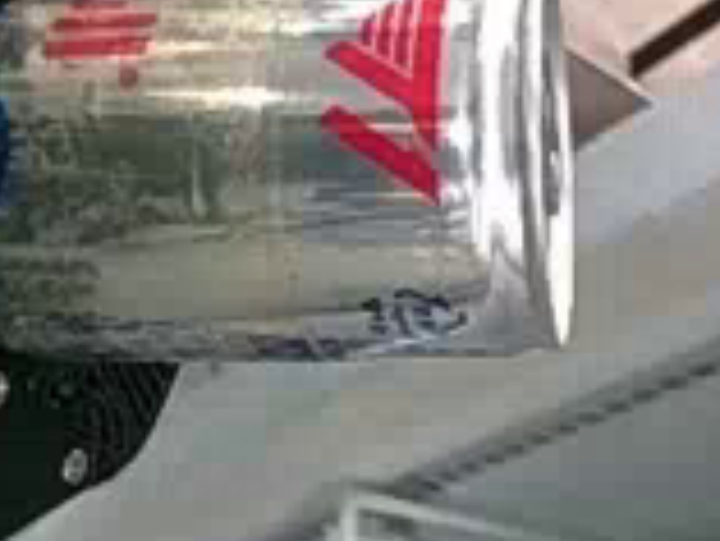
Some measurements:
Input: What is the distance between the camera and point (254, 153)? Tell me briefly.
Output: 0.123 meters or so.
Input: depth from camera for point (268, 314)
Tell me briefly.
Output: 0.125 meters or so.
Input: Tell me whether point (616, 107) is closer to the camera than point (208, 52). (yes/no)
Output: No.
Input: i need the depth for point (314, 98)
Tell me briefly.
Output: 0.122 meters or so.
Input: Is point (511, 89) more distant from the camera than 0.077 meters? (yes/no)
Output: Yes.
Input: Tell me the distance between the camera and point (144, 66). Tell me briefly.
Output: 0.129 meters, roughly.
